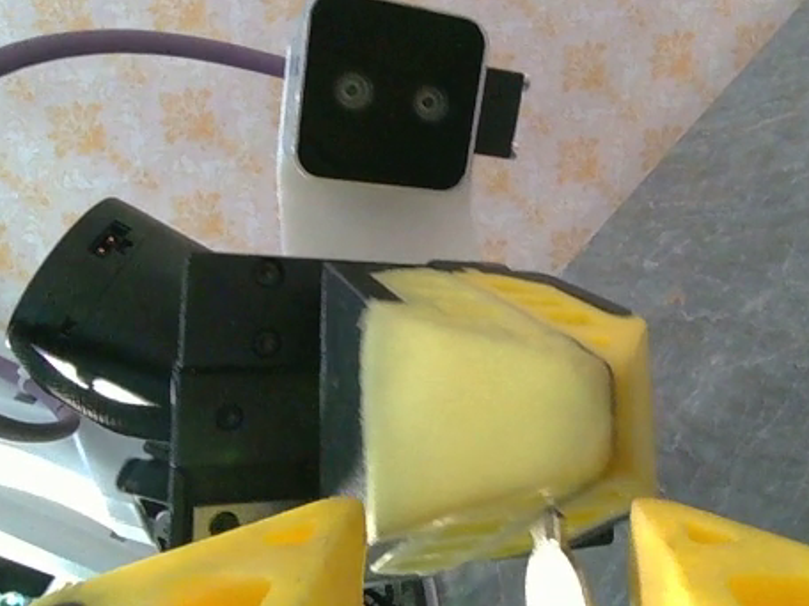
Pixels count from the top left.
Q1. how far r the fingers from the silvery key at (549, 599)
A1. 0.6 inches, roughly.

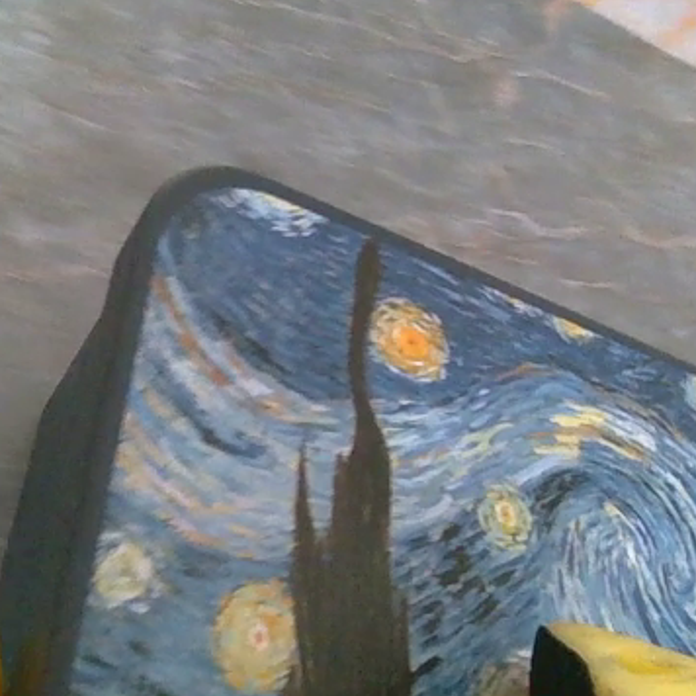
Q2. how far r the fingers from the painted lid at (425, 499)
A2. 1.1 inches, roughly.

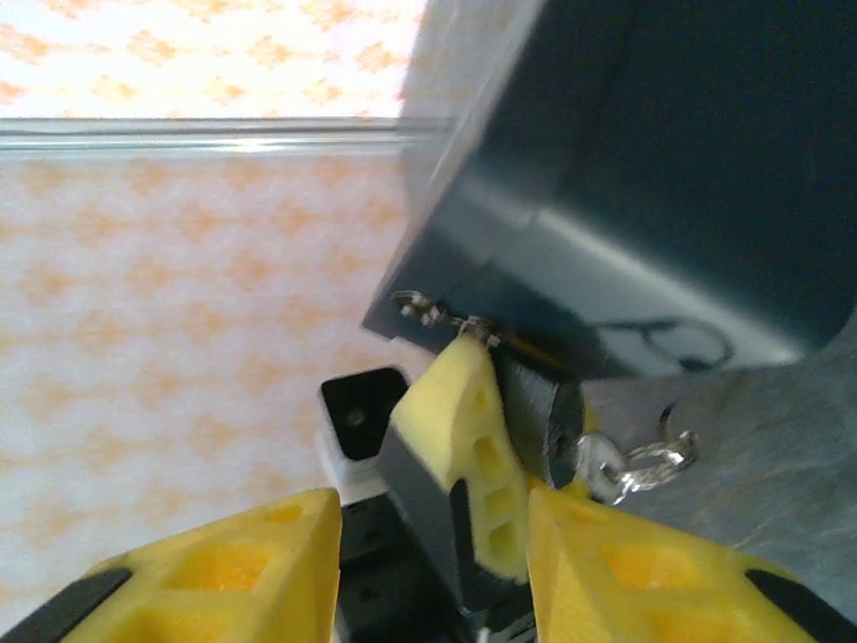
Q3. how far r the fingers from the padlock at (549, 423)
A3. 1.7 inches, roughly.

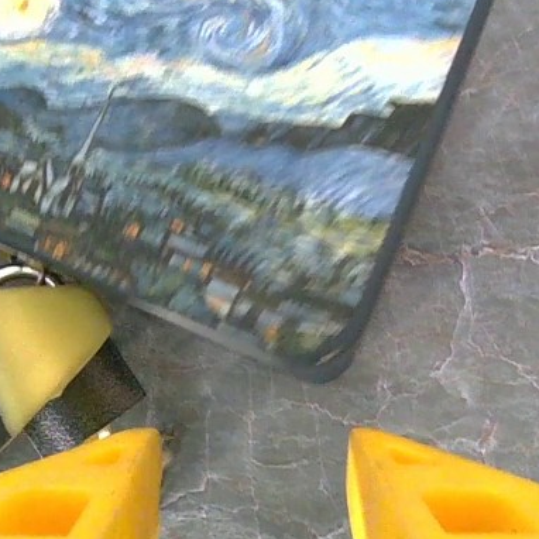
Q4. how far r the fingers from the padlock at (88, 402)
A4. 3.0 inches, roughly.

